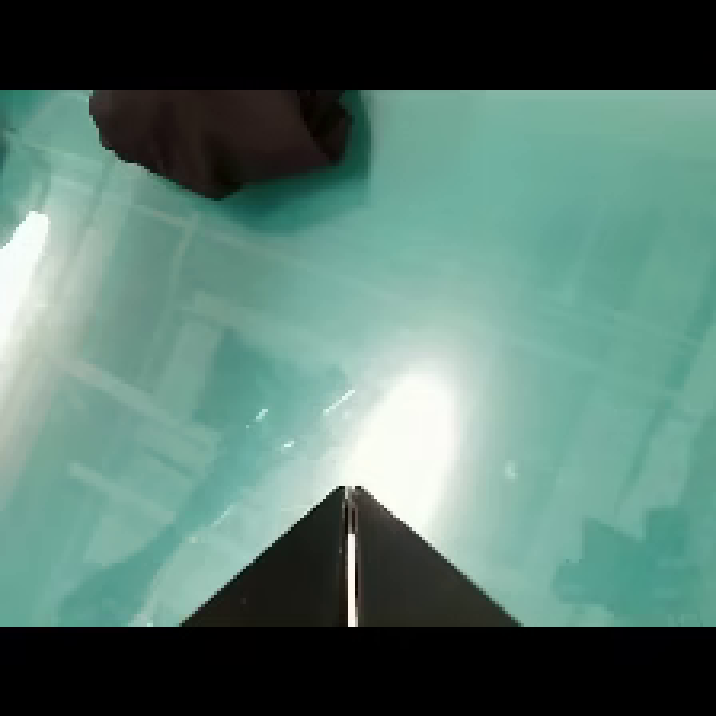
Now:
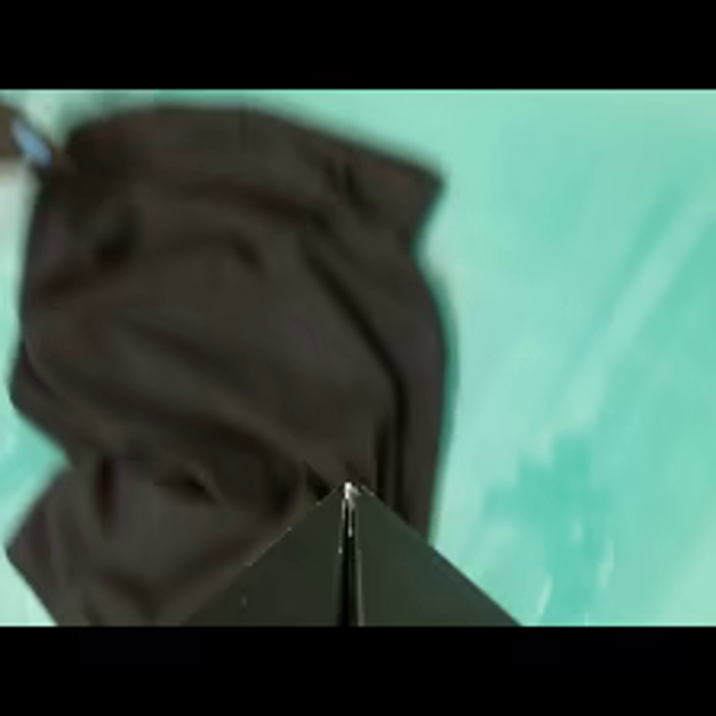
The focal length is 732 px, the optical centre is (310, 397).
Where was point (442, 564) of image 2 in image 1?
on the gripper
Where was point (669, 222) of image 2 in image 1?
out of view
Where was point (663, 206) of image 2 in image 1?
out of view
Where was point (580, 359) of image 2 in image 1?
[660, 426]
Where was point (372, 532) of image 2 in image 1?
on the gripper
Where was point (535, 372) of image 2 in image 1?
[610, 443]
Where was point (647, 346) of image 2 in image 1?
out of view
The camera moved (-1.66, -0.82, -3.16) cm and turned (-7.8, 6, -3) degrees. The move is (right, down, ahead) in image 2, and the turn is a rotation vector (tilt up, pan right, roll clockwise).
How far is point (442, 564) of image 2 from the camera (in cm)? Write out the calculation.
In image 1: it moves with the camera, so can't triangulate
Estimated depth ≈ 12.4 cm
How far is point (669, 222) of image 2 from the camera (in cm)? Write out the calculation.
In image 1: out of view, so can't triangulate
Estimated depth ≈ 44.6 cm
